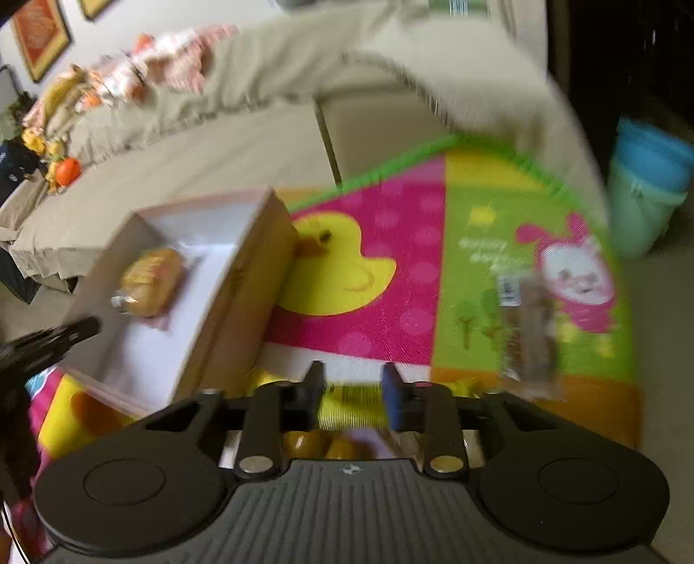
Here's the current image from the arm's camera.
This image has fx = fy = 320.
* **nearest pick (the spot at 474,321, the spot at 336,237):** The spot at 474,321
* **additional distance the spot at 280,77 beyond the spot at 604,289:** 594 mm
* **farthest of the spot at 405,73 and the spot at 129,155:** The spot at 129,155
* **camera depth of the spot at 482,316:** 221 mm
* **3D distance between the spot at 474,321 and the spot at 280,77:** 944 mm
